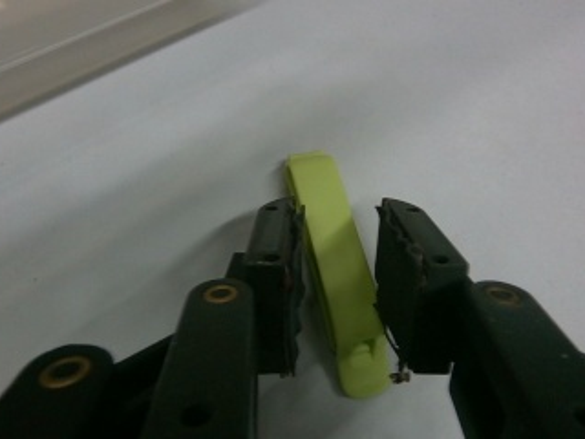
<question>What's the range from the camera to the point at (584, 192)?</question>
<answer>Around 12.9 centimeters.</answer>
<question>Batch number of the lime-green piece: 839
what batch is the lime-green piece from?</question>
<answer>It's from batch 839.</answer>
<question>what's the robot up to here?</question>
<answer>It looks like the gripper is picking up or setting down a narrow piece on a flat surface.</answer>
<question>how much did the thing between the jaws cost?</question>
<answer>can't tell from a photo</answer>
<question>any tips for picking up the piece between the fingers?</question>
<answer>Close the jaws gently on its long sides so it doesn't twist or slip out.</answer>
